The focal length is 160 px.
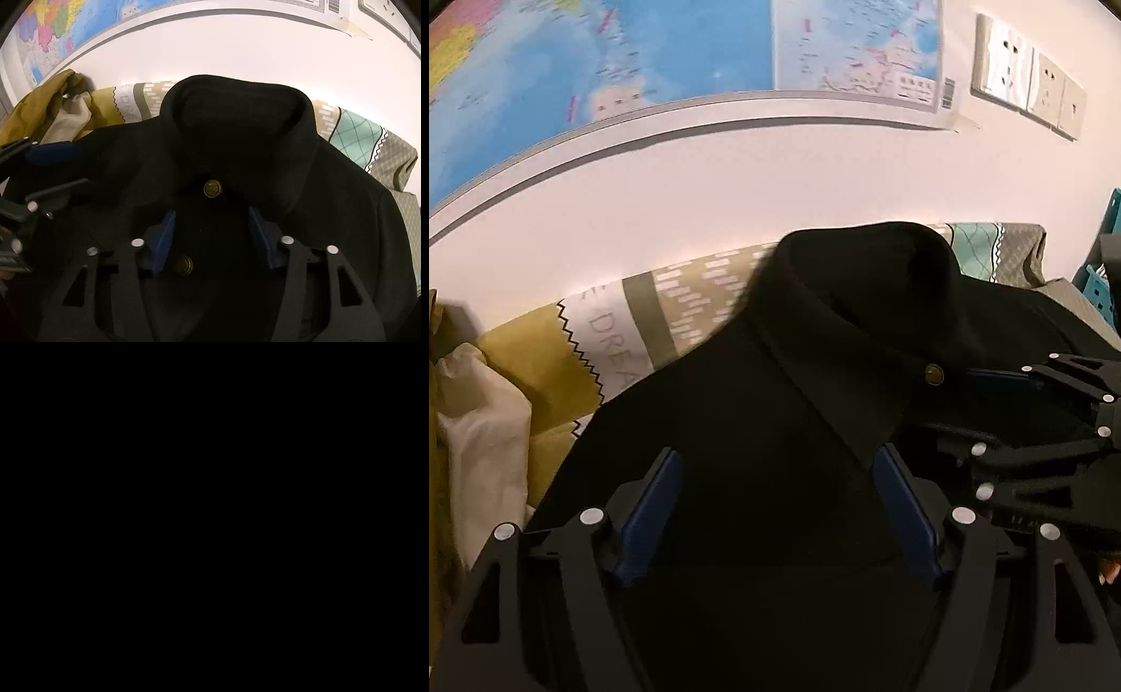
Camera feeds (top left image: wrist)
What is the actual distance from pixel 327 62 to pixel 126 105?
285 millimetres

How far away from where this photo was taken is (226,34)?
0.413 ft

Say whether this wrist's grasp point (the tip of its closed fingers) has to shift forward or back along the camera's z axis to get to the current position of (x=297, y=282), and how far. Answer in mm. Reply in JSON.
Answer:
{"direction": "back", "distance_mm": 89}

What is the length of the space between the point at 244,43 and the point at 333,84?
0.107 metres

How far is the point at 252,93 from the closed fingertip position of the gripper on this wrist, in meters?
0.124

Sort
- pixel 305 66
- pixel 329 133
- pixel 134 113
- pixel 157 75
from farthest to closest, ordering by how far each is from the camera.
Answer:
pixel 134 113 → pixel 157 75 → pixel 329 133 → pixel 305 66

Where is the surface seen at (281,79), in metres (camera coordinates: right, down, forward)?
(0.077, -0.100, 0.146)

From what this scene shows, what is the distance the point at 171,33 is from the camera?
0.448 ft

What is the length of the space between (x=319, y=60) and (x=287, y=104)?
0.066 metres

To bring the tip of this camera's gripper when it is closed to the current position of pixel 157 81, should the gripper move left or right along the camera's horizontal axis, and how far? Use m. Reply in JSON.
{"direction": "left", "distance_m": 0.073}

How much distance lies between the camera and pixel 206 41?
137 millimetres

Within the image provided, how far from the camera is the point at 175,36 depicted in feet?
0.453

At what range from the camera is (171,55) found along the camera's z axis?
0.159 metres

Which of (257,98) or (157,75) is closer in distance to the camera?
(257,98)

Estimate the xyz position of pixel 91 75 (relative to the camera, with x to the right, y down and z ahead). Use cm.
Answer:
(-22.0, -17.9, 20.0)

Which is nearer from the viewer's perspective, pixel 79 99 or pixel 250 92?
pixel 250 92

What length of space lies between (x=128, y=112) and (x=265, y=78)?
21.2 cm

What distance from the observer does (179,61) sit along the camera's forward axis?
163 millimetres

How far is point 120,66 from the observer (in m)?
0.182

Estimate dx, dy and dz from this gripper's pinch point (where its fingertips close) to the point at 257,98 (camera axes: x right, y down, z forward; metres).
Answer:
(0.046, -0.110, 0.019)

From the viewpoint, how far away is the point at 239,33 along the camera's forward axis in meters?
0.120

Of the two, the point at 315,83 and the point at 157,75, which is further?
the point at 157,75

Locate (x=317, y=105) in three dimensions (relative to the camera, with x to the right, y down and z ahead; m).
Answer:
(0.120, -0.074, 0.143)

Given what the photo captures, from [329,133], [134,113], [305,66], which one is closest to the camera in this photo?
[305,66]

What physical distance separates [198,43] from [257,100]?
9.4cm

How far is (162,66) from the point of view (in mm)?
172

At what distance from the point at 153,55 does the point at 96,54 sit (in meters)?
0.125
